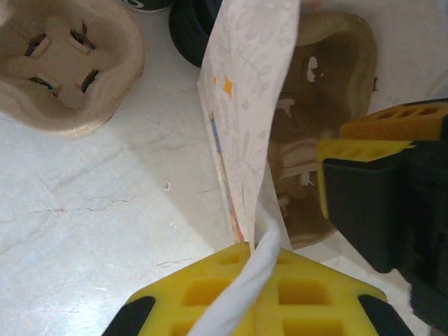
Input: Tell me how to nudge the arm so it's aiming right at the spare carrier at pixel x=59, y=47.
Output: Approximately 15.3 cm left and 2.7 cm up.
Input: In the approach direction, what's the distance between the fingertips and the spare carrier at pixel x=59, y=47?
Output: That'd be 19.2 cm.
